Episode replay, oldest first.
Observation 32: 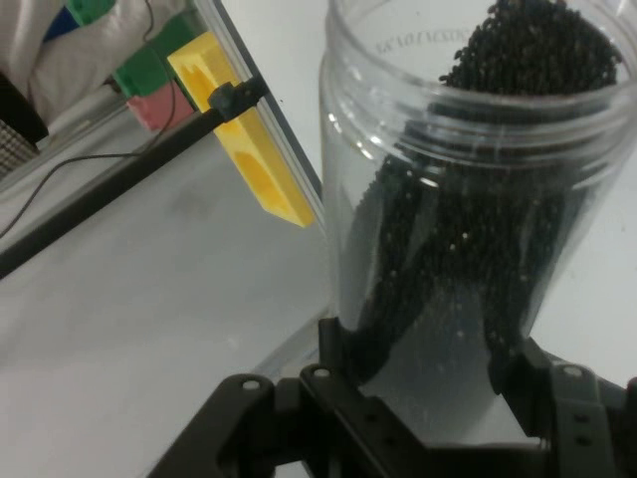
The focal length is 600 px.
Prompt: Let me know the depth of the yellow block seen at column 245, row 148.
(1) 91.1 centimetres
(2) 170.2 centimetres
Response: (1) 91.1 centimetres

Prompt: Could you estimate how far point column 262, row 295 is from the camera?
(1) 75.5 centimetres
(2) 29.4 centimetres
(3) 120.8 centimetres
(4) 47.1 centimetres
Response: (3) 120.8 centimetres

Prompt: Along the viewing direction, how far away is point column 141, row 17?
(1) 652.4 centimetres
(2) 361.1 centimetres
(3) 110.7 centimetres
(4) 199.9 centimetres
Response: (4) 199.9 centimetres

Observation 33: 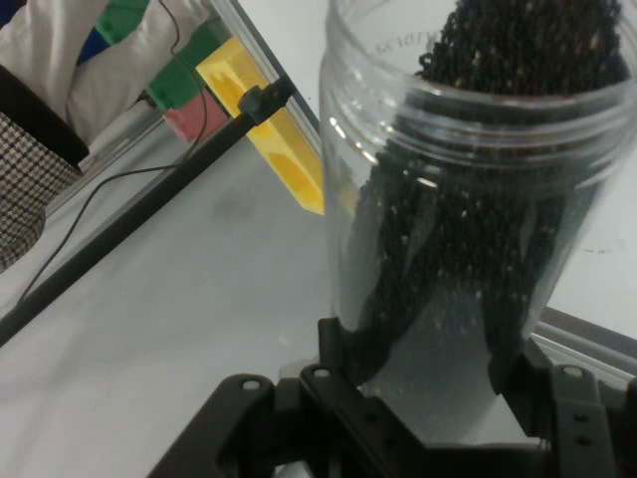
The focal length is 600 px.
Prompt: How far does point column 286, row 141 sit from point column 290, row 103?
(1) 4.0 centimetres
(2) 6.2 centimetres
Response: (2) 6.2 centimetres

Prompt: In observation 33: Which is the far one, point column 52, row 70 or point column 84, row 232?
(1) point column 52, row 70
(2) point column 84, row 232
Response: (2) point column 84, row 232

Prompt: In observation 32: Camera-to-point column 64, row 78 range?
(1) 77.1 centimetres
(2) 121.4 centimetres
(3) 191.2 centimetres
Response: (3) 191.2 centimetres

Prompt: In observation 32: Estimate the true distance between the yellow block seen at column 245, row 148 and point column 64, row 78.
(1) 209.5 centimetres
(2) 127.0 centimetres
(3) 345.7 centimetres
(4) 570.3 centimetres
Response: (2) 127.0 centimetres

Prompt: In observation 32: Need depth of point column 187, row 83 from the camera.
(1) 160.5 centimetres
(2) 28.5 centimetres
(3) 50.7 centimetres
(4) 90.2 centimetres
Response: (4) 90.2 centimetres

